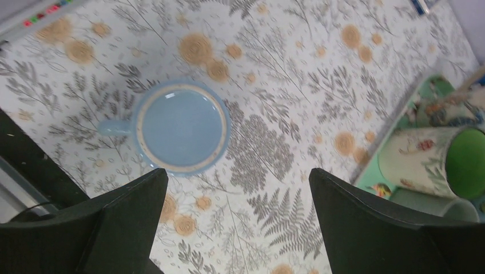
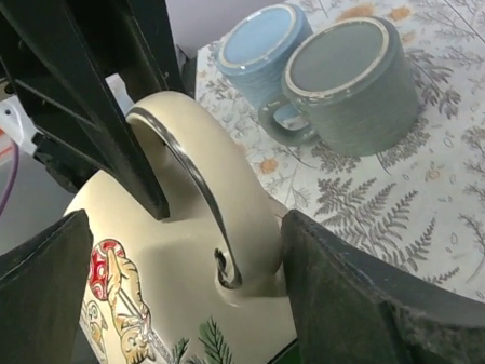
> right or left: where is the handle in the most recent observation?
Left.
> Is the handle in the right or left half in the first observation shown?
Left.
